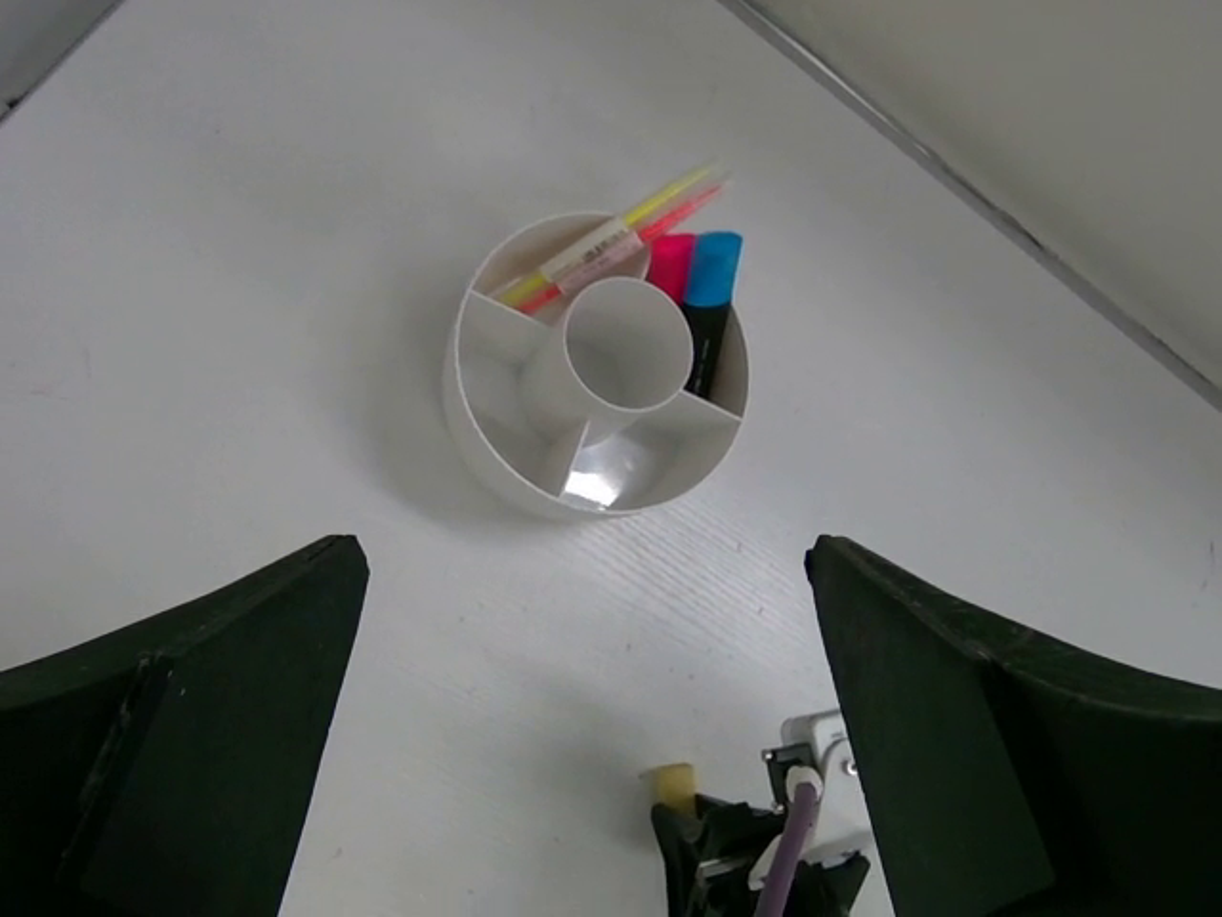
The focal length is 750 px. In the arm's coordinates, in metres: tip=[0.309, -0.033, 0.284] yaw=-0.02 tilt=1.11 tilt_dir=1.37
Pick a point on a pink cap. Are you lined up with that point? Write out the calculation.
Pink cap: pixel (673, 249)
Where the gripper would land if it went straight down: (438, 590)
Error right in the image ≈ 0.093 m
Error up in the image ≈ 0.159 m
Image right, in the arm's axes = (cos(yaw), sin(yaw)) = (cos(-0.02), sin(-0.02)) = (1.000, -0.020)
Image up, in the arm's axes = (-sin(yaw), cos(yaw)) = (0.020, 1.000)
Move = error right × image right + error up × image up = 0.093 × (1.000, -0.020) + 0.159 × (0.020, 1.000) = (0.096, 0.157) m
Target = tip + move = (0.309, -0.033) + (0.096, 0.157) = (0.405, 0.124) m
Distance to move = √(0.096² + 0.157²) = 0.184 m
Lined up (within 0.02 m)? 0.184 ≥ 0.02, so no
